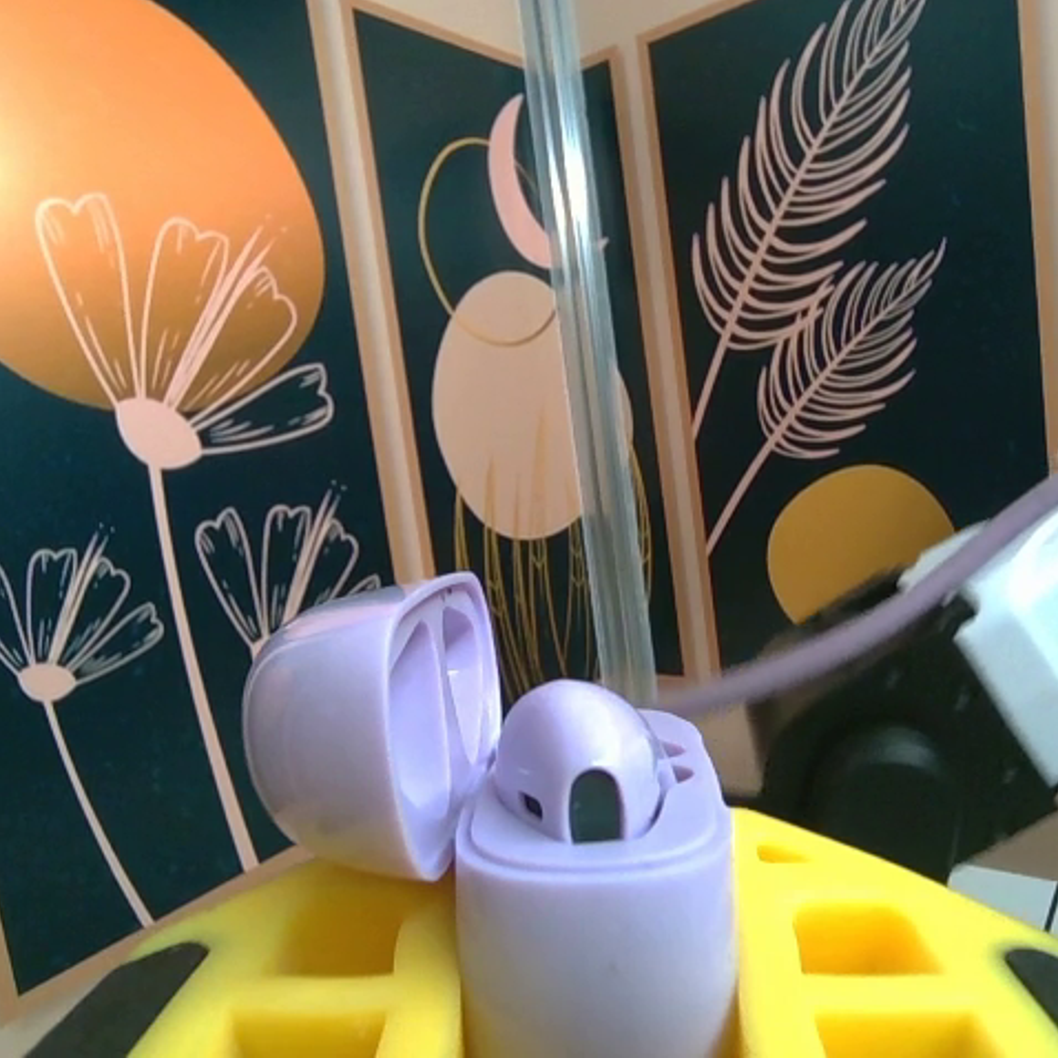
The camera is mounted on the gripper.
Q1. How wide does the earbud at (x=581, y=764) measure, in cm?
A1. 1.3 centimetres

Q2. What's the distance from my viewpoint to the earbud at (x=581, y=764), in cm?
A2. 6.2 centimetres

